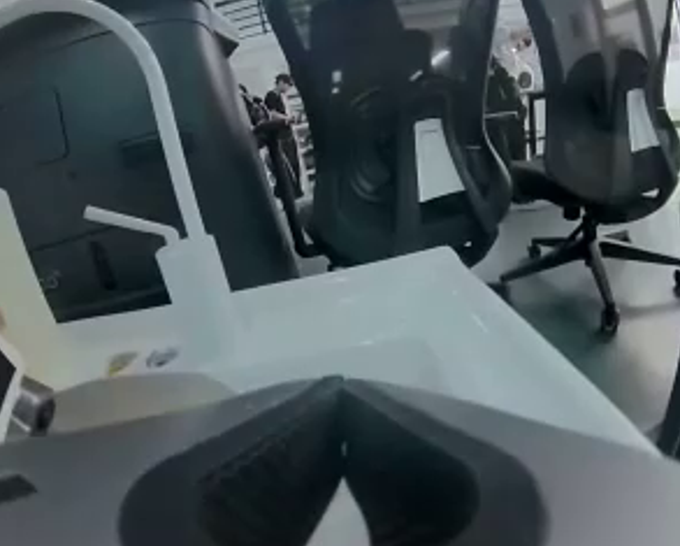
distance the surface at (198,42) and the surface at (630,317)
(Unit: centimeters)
The distance separating the surface at (198,42) and the surface at (630,317) is roughly 130.3 centimeters.
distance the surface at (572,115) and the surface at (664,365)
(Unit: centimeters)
The distance separating the surface at (572,115) and the surface at (664,365) is roughly 69.7 centimeters.
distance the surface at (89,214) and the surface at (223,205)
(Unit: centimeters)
The distance separating the surface at (89,214) and the surface at (223,205) is roughly 30.8 centimeters.
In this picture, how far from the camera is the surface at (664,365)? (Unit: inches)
Looking through the camera, the surface at (664,365) is about 27.7 inches away.
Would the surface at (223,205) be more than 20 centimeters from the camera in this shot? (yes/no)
yes
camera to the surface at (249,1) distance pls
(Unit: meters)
In camera coordinates, the surface at (249,1) has a depth of 4.070 meters.
